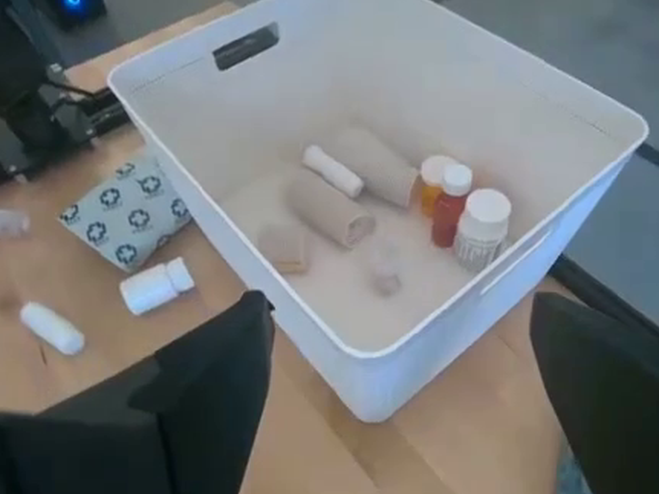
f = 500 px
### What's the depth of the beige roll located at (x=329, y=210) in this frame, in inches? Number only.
22.4

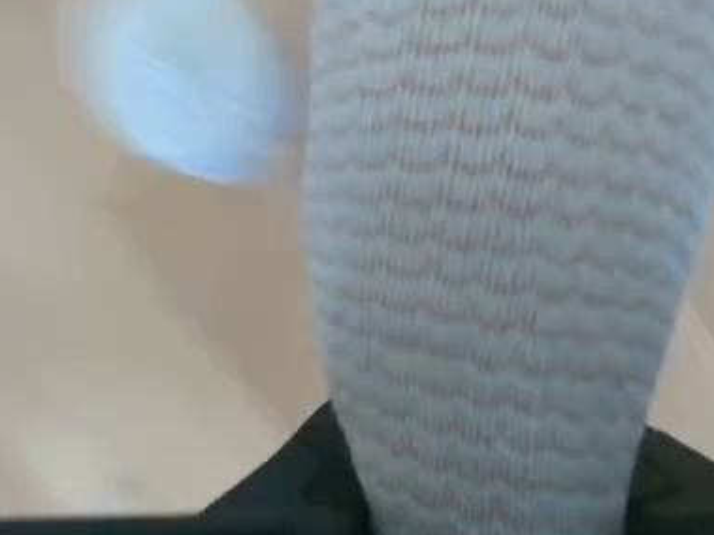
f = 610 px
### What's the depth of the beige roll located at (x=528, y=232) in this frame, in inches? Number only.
2.3

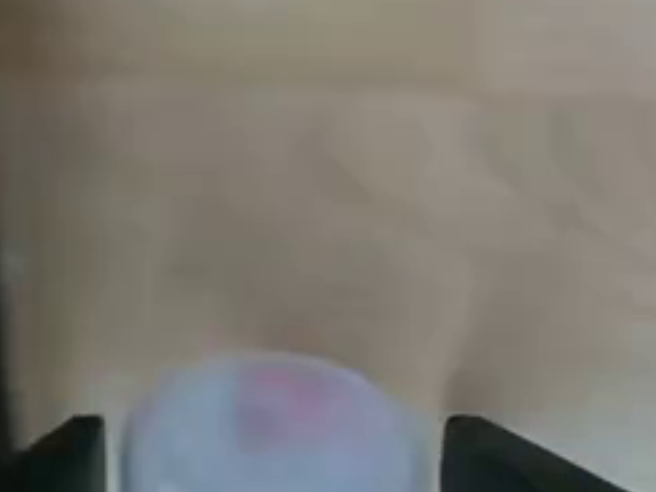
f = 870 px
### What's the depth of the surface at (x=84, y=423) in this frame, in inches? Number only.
3.8

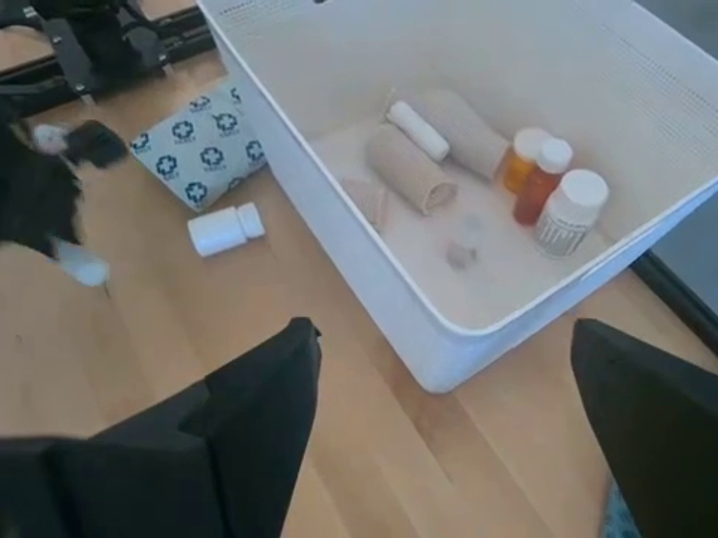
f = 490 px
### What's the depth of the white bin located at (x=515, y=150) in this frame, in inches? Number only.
20.1

